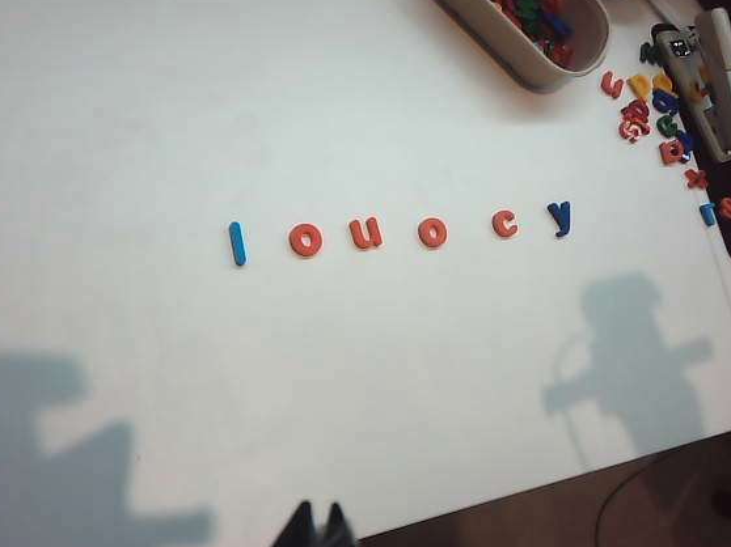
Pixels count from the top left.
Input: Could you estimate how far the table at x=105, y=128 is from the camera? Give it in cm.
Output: 42.5 cm
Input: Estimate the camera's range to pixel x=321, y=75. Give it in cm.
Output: 50.3 cm
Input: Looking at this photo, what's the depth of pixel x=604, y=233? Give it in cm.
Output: 56.9 cm
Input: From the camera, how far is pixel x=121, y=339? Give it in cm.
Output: 39.0 cm
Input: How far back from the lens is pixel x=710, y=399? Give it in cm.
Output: 56.0 cm
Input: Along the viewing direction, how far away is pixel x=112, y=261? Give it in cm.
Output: 40.1 cm
